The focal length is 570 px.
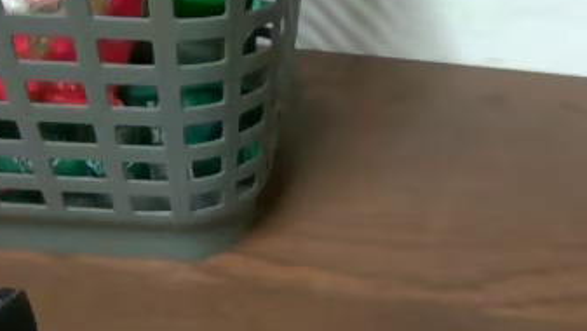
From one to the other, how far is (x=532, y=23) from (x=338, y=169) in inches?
11.55

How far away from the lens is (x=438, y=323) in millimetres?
311

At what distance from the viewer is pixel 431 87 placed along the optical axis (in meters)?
0.553

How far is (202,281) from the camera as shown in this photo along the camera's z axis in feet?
1.111

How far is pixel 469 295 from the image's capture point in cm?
32.6

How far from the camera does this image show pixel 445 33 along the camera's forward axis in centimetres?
58.9

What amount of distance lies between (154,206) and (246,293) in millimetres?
71

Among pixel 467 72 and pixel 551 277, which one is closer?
pixel 551 277

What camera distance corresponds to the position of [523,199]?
40.2cm

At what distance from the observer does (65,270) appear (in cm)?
34.6

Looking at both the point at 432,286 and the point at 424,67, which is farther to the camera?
the point at 424,67

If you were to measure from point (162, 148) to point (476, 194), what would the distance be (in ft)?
0.766

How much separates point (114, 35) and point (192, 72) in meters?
0.036

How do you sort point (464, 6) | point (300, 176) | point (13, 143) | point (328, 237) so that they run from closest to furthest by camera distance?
point (13, 143), point (328, 237), point (300, 176), point (464, 6)

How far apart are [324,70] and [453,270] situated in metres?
0.298

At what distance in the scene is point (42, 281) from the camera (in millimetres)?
340

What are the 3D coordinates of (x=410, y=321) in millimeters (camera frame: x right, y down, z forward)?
(65, 86, 311)

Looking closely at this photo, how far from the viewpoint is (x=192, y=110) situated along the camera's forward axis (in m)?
0.271

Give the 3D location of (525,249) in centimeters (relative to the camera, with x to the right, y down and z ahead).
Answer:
(15.1, 5.5, 35.8)

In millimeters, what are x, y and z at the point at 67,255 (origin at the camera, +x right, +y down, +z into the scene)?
(-133, 53, 357)

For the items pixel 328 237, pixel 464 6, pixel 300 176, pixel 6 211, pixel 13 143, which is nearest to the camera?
pixel 13 143

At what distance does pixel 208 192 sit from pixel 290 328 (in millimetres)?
86

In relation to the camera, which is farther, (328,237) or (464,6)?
(464,6)
